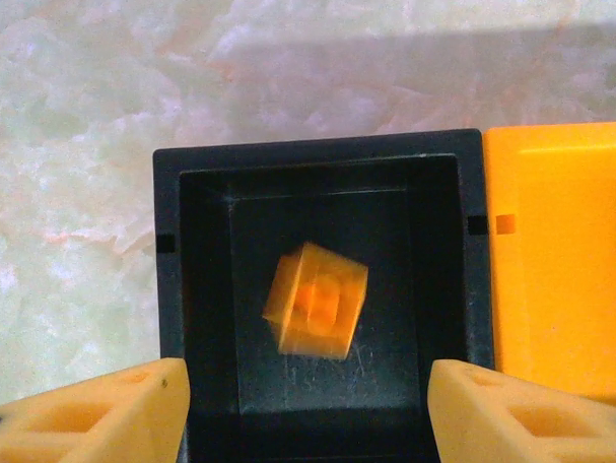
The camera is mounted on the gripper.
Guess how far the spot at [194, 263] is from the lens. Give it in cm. The spot at [194, 263] sits about 15.8 cm away.
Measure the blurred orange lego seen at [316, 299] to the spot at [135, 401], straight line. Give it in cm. 12.1 cm or so.
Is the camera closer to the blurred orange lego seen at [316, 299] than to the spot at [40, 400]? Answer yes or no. No.
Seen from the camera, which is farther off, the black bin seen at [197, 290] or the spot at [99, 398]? Probably the black bin seen at [197, 290].
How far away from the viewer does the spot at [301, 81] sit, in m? Around 0.224 m.
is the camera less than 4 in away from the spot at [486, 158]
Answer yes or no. No.
